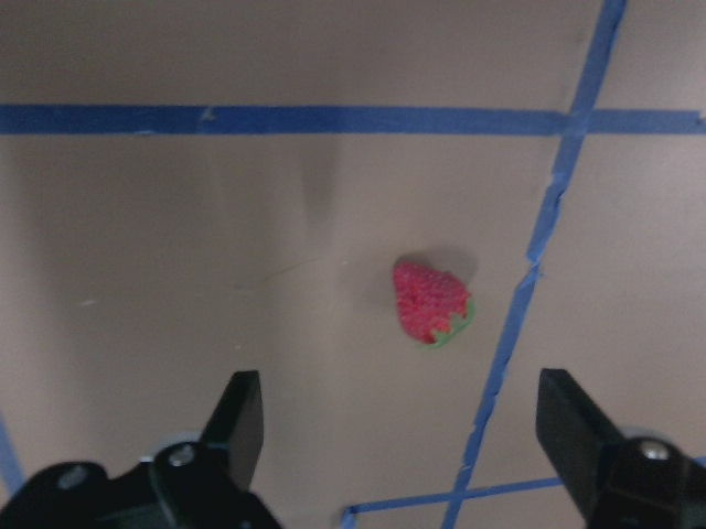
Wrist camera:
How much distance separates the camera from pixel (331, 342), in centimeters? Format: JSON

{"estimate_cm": 23.6}

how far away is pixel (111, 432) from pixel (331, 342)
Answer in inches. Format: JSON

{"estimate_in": 4.4}

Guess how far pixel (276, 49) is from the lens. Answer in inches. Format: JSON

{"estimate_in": 6.5}

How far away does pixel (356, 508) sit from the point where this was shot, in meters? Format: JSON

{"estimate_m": 0.311}

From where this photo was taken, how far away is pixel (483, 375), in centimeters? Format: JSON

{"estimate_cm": 26.8}

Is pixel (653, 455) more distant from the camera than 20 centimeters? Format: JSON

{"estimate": false}

